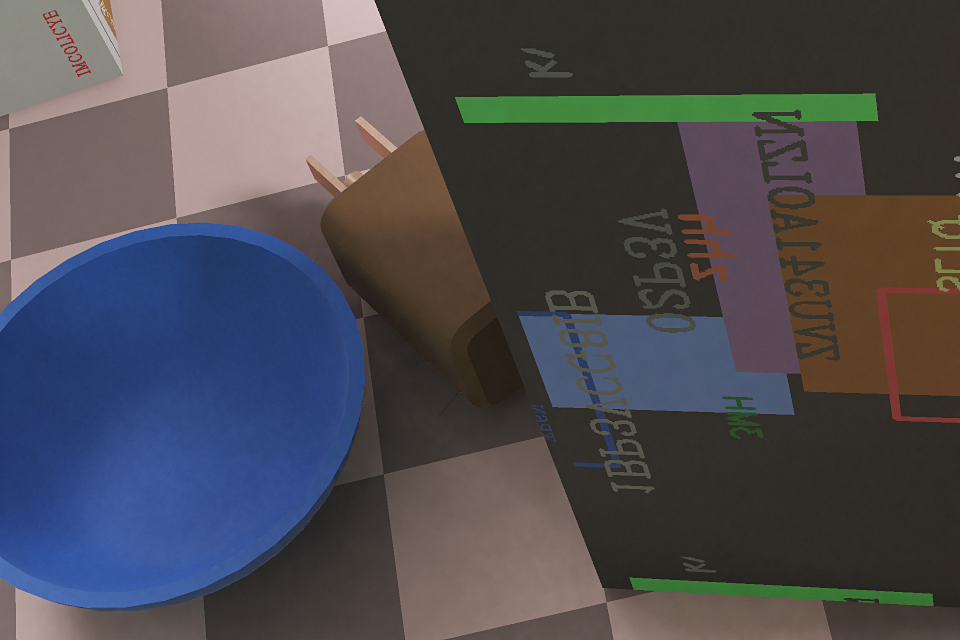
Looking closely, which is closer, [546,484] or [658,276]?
[658,276]

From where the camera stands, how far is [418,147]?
41.5 cm

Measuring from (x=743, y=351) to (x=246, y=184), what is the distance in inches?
6.79

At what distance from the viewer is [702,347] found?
0.31 m

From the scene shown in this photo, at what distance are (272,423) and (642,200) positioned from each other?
5.91 inches

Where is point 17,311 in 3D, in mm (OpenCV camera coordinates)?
(-89, -2, 419)

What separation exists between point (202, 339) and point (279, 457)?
0.03 metres

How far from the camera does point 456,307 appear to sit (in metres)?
0.39

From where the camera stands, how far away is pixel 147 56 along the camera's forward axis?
1.585ft

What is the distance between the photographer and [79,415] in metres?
0.42

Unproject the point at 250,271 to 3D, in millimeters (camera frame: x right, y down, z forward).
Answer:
(-44, -9, 420)

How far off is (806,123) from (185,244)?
0.608ft

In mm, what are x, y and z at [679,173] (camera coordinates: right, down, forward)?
(25, -19, 277)

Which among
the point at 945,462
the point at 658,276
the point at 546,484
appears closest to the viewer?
the point at 658,276

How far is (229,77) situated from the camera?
474 millimetres

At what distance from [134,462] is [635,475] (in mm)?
116

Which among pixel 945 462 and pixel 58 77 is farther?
pixel 58 77

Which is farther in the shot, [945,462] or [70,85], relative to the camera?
[70,85]

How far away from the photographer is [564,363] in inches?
12.67

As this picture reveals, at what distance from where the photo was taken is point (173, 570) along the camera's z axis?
15.79 inches

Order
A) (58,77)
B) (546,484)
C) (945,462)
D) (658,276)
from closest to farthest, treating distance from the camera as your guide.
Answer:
(658,276), (945,462), (546,484), (58,77)

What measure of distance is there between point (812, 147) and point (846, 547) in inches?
4.24

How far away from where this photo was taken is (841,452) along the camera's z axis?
1.084 ft
